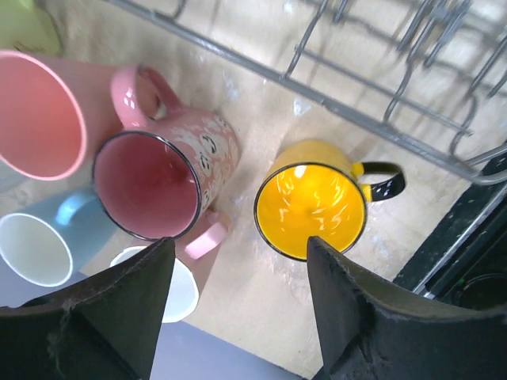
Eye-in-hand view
Looking at this photo, which side of the small blue handled mug located at (57, 255) holds the pink ghost-printed mug located at (161, 170), right or left? Right.
If a sheet were pulled sideways across the picture so it covered the small blue handled mug located at (57, 255) before the pink ghost-printed mug located at (161, 170), which side would it come from, left or right? Left.
If the camera pans steadily, which direction, right or left, makes the blue handle drop out of view soonest? Right.
Would the centre of the photo get closer to the blue handle if the blue handle were nudged slightly leftward? No.
